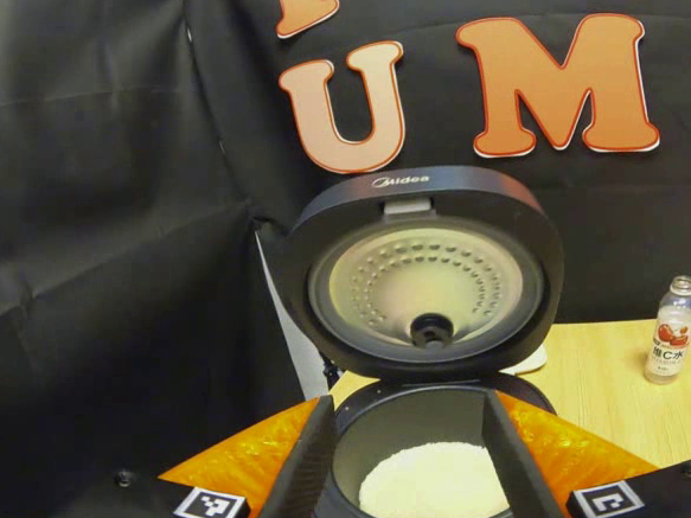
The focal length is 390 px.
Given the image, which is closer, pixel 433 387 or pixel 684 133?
pixel 433 387

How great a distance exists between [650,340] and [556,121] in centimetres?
50.9

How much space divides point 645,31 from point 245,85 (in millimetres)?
969

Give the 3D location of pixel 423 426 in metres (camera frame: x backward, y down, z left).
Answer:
(-0.402, 0.226, -0.085)

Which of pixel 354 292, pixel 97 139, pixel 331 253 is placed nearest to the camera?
pixel 331 253

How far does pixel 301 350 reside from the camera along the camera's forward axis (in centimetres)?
126.1

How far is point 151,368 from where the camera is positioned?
722 millimetres

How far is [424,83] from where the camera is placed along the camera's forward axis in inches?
26.69

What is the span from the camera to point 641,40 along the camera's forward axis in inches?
16.96

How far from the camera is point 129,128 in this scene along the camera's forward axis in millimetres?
726

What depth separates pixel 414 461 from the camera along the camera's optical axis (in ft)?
1.281

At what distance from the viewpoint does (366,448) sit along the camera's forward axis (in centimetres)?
37.6

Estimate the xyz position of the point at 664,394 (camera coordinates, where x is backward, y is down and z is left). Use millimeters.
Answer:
(-385, 246, -465)

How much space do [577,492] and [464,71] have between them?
766mm

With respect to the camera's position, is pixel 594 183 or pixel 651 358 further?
pixel 594 183

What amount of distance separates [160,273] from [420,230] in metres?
0.694

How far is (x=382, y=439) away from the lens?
391mm

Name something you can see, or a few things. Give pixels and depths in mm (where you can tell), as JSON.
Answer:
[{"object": "open rice cooker", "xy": [427, 270], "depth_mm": 305}, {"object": "clear plastic drink bottle", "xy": [673, 330]}]
